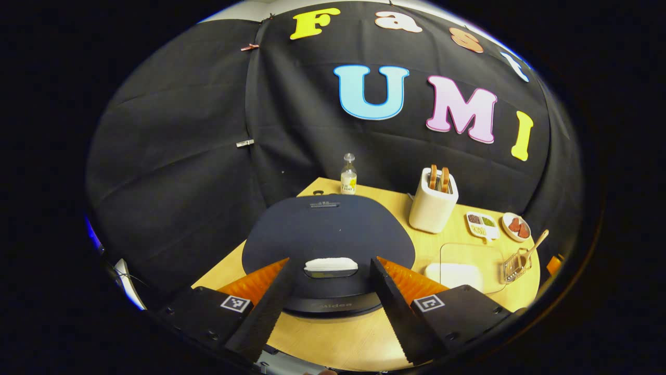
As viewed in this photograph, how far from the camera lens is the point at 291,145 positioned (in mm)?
811

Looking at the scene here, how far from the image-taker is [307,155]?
0.812m

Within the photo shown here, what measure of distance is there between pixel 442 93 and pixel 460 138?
22.8 cm

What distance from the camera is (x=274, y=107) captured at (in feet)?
2.414

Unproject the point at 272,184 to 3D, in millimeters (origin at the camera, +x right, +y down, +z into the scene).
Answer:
(-349, -42, 921)

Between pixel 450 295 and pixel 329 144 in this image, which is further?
pixel 329 144

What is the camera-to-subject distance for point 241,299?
66mm

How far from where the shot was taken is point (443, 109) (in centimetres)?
49.2

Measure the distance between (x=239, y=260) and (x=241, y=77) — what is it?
0.981 m

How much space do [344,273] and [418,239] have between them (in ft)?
1.293

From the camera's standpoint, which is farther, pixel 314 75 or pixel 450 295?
pixel 314 75

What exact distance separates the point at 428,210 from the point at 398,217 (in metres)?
0.131

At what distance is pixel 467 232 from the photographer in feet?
1.433

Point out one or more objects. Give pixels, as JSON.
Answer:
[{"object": "rice cooker", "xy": [328, 234]}]

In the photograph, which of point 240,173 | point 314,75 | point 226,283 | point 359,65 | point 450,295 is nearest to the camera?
point 450,295

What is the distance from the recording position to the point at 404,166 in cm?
67.1

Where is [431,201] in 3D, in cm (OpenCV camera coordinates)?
(27.8, 3.5, 41.2)

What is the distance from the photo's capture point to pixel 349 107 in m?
0.633
